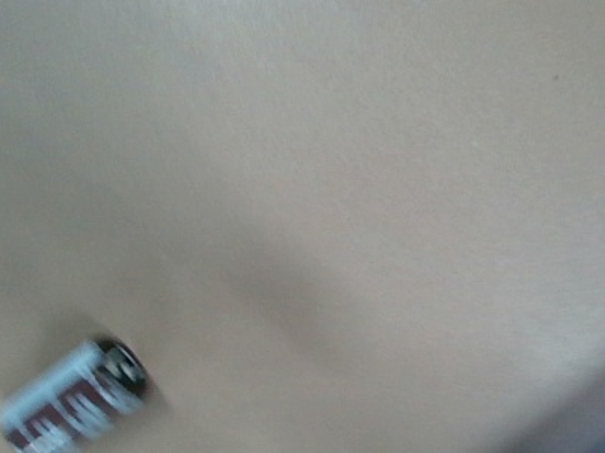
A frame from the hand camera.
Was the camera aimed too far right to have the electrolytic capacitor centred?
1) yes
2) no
1)
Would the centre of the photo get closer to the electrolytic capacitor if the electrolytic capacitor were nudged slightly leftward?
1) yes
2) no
2)
